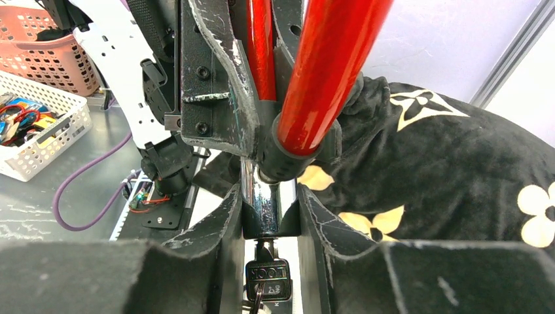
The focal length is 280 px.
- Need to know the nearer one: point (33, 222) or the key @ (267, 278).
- The key @ (267, 278)
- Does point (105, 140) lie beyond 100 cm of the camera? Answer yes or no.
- No
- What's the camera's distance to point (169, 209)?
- ~55.5 cm
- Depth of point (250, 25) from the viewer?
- ~13.3 cm
